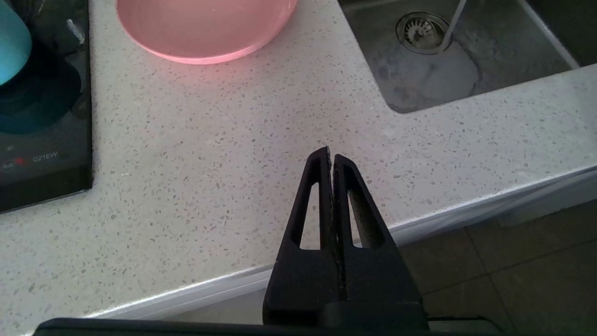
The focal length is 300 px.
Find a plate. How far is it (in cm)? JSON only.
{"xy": [205, 25], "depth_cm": 34.1}
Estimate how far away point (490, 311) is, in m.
0.999
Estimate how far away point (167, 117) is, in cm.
29.7
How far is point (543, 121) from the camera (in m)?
0.294
